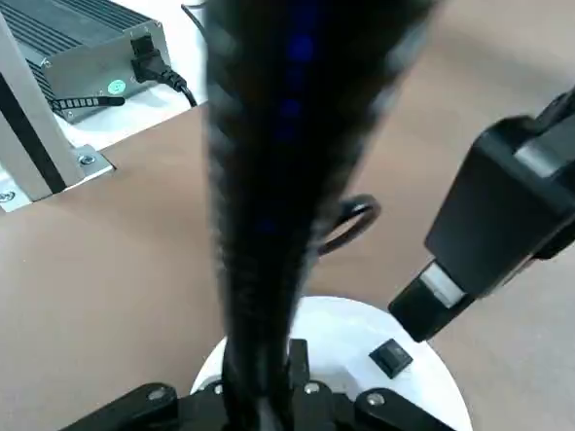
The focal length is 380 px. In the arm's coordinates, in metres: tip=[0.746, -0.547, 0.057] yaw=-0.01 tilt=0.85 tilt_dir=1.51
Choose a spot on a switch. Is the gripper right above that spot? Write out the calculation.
Switch: pixel (390, 358)
Going straight down, the gripper lands at: (282, 400)
Gap right in the picture ≈ 0.056 m
Gap up in the picture ≈ 0.019 m
Picture right, in the arm's axes = (cos(yaw), sin(yaw)) = (cos(-0.01), sin(-0.01)) = (1.000, -0.010)
Picture up, in the arm's axes = (-sin(yaw), cos(yaw)) = (0.010, 1.000)
Move = gap right × picture right + gap up × picture up = 0.056 × (1.000, -0.010) + 0.019 × (0.010, 1.000) = (0.056, 0.018) m
New position = tip + move = (0.746, -0.547) + (0.056, 0.018) = (0.802, -0.529) m
Length of the move = √(0.056² + 0.018²) = 0.059 m
Lined up (within 0.02 m)? 0.059 ≥ 0.02, so no
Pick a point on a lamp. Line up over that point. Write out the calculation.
Lamp: pixel (330, 334)
Going straight down, the gripper lands at: (282, 400)
Gap right in the picture ≈ 0.025 m
Gap up in the picture ≈ 0.032 m
Picture right, in the arm's axes = (cos(yaw), sin(yaw)) = (cos(-0.01), sin(-0.01)) = (1.000, -0.010)
Picture up, in the arm's axes = (-sin(yaw), cos(yaw)) = (0.010, 1.000)
Move = gap right × picture right + gap up × picture up = 0.025 × (1.000, -0.010) + 0.032 × (0.010, 1.000) = (0.025, 0.032) m
New position = tip + move = (0.746, -0.547) + (0.025, 0.032) = (0.771, -0.515) m
Length of the move = √(0.025² + 0.032²) = 0.041 m
Lined up before moving (within 0.02 m)? 0.041 ≥ 0.02, so no
